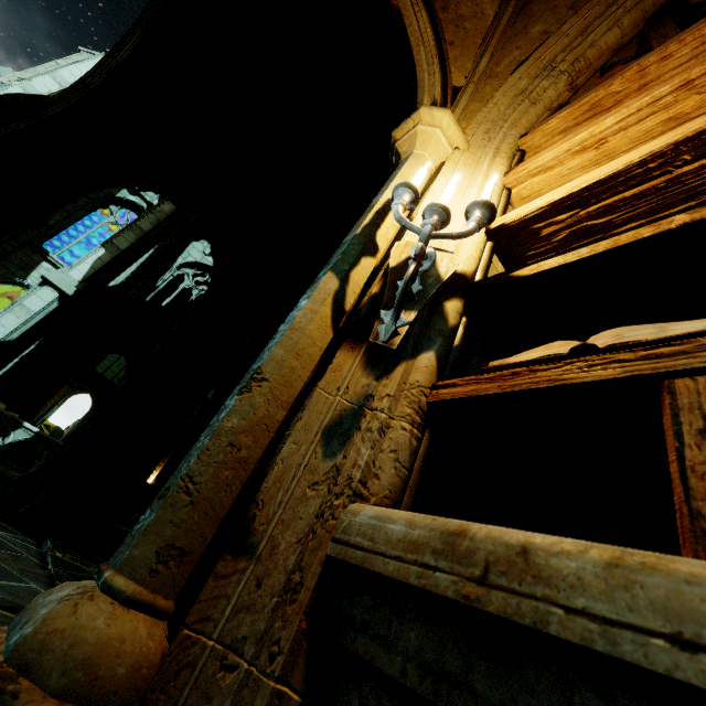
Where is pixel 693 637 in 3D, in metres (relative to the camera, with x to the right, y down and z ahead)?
(0.41, 0.34, 0.42)

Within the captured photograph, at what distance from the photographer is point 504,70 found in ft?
9.48

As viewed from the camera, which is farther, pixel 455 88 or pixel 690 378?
pixel 455 88

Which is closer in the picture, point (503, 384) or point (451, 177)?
point (503, 384)

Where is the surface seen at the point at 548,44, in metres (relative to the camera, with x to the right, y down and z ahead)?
(1.51, -2.37, 2.72)

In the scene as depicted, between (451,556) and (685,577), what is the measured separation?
344mm

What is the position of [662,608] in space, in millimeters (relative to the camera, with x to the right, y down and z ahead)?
(399, 329, 455)

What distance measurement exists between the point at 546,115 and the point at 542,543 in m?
3.09

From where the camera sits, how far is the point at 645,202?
1.47m

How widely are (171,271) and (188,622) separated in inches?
873

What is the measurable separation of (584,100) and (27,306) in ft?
48.0

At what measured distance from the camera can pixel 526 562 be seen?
0.59 m

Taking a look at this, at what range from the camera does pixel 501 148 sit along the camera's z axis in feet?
7.86

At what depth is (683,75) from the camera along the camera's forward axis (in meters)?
1.57

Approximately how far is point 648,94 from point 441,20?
223 cm

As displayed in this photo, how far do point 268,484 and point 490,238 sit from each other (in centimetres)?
160

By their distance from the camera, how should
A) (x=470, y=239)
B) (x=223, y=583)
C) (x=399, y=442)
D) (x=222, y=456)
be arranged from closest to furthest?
(x=223, y=583)
(x=222, y=456)
(x=399, y=442)
(x=470, y=239)

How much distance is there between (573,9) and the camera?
9.08 ft

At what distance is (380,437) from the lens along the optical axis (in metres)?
1.14

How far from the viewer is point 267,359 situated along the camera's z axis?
1262 millimetres

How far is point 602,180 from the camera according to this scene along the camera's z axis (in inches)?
57.7

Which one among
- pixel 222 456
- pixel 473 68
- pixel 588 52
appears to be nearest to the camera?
pixel 222 456

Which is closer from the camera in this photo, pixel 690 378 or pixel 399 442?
pixel 690 378
